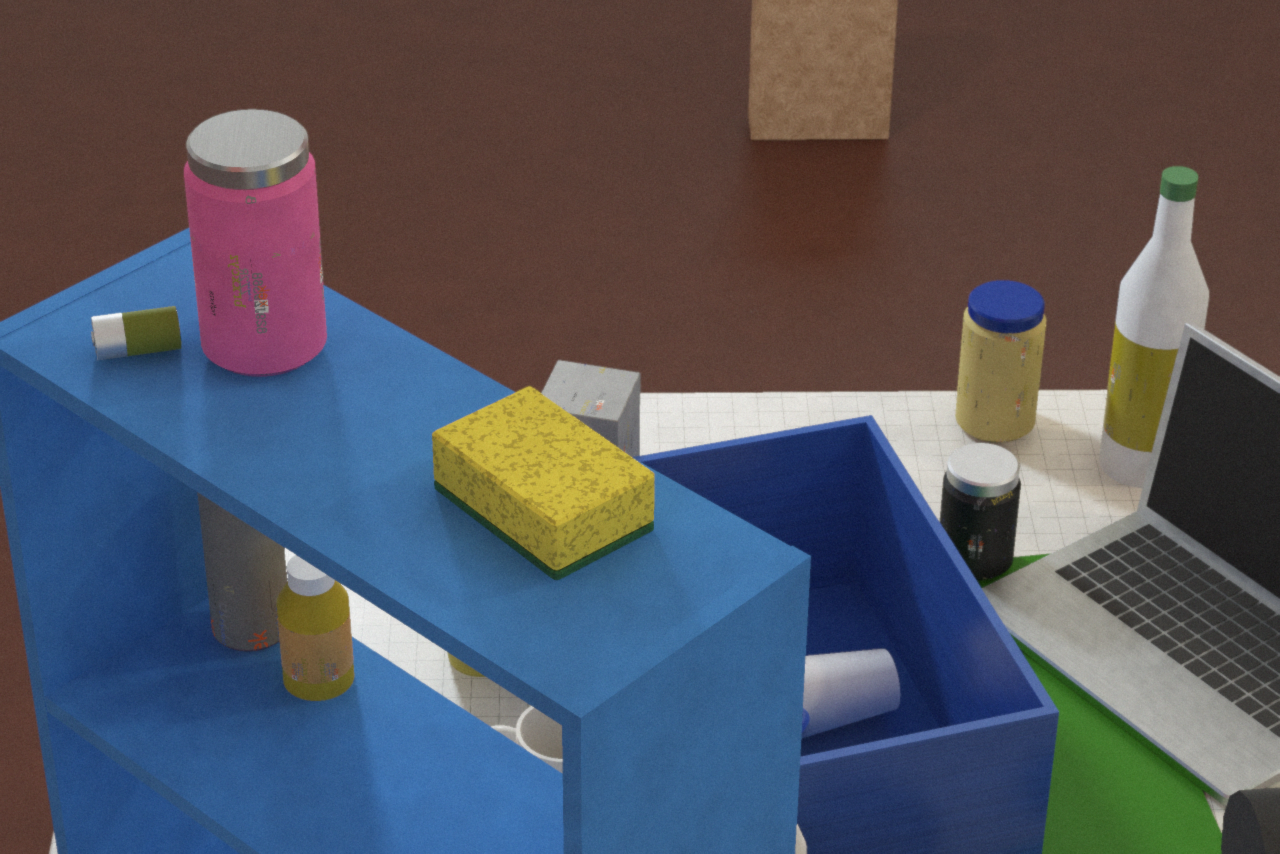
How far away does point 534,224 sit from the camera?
170.50 inches

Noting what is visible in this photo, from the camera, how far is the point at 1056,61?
15.586 ft

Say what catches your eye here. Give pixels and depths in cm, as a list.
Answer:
- sponge (543, 482): 154.9 cm
- battery (136, 333): 169.7 cm

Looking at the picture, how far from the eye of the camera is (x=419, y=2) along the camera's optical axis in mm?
4904

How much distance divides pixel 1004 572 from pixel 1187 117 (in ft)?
7.57

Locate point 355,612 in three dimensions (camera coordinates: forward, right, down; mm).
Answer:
(2418, -239, 156)

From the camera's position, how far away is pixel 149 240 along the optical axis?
4288 mm

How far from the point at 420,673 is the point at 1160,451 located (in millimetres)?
664

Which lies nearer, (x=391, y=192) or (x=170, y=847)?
(x=170, y=847)

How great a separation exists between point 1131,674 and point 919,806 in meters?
0.34

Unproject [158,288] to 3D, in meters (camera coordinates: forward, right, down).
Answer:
(1.773, -0.296, -0.085)

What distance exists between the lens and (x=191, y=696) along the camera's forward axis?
74.38 inches

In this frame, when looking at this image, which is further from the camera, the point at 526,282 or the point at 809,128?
the point at 809,128

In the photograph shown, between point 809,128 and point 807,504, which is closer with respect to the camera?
point 807,504

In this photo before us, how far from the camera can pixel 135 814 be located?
2.01 metres

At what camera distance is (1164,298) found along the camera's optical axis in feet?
8.05

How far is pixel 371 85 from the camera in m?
4.67

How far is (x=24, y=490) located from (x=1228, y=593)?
1.08 m
